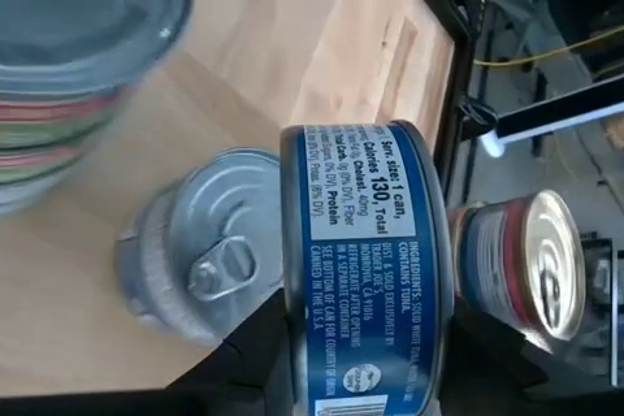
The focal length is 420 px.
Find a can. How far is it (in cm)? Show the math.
Pixel: (368, 277)
Edge pixels: (284, 277), (452, 268)
Apparent size = √((452 − 284)² + (277 − 268)²) = 168 px
Actual size ≈ 3.4 cm
Depth = focal length × actual size / apparent size = 420 × 3.4 / 168 = 8.5 cm
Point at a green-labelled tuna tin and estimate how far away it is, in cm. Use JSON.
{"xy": [25, 66], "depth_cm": 7.9}
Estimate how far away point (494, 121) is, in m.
0.525
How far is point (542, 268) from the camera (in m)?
0.235
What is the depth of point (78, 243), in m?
0.192
